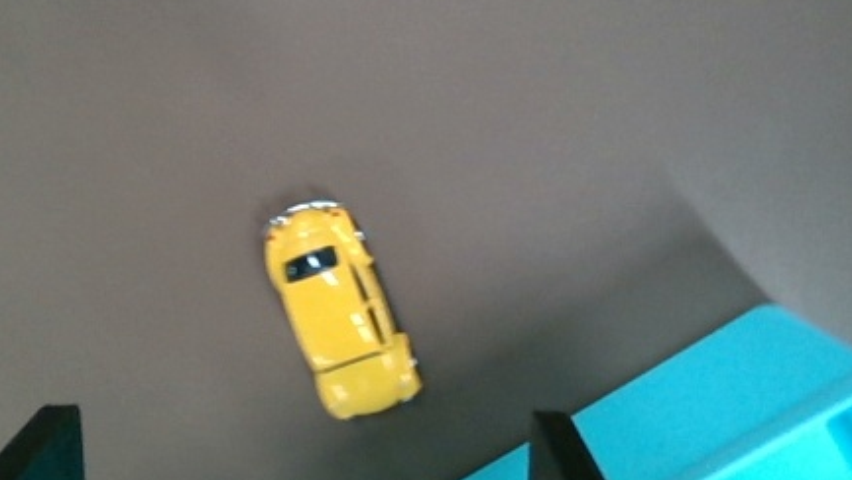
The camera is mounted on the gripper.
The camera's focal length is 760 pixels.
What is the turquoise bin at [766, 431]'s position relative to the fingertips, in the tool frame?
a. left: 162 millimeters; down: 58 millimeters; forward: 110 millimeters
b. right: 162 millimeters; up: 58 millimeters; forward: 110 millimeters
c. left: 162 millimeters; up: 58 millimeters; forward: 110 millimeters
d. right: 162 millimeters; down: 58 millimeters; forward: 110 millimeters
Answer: d.
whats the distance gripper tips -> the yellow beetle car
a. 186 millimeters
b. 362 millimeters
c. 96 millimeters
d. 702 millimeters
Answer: a.
